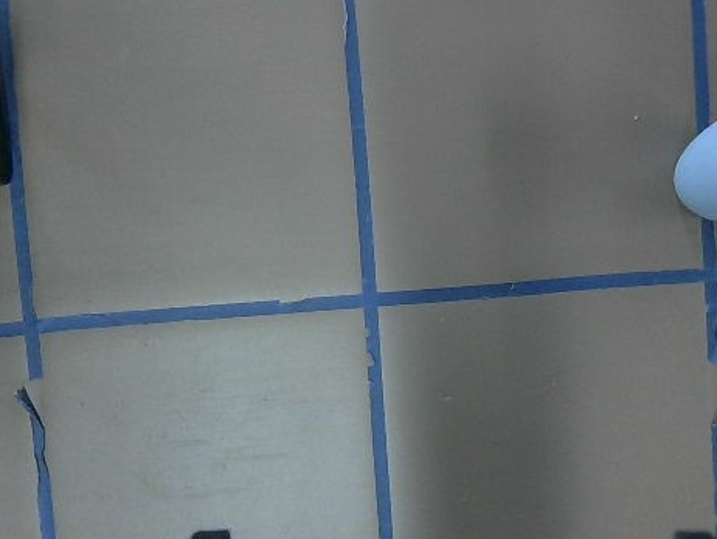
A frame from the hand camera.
Question: Depth reading at the surface at (x=418, y=103), in centimetres?
Answer: 50.5 cm

Question: depth from camera for the surface at (x=95, y=53)
Answer in centimetres.
Answer: 51.5 cm

Question: Please report the distance between the lens and the surface at (x=132, y=463). Answer in centimetres.
Answer: 51.7 cm

Question: Estimate how far from the lens the surface at (x=5, y=263) is. Answer in centimetres.
Answer: 51.9 cm

Question: What's the distance between the surface at (x=132, y=463) and the surface at (x=674, y=504), in centimetres?
Answer: 38.7 cm

Question: Estimate how far from the lens the surface at (x=436, y=20) is. Answer in centimetres.
Answer: 50.3 cm

Question: Taking depth into account, what's the distance between the surface at (x=436, y=20) and the surface at (x=95, y=53), in centimetres?
Answer: 23.9 cm

Question: Tell me how far it is between the surface at (x=258, y=340) and the surface at (x=418, y=103). Answer in centimetres.
Answer: 20.1 cm

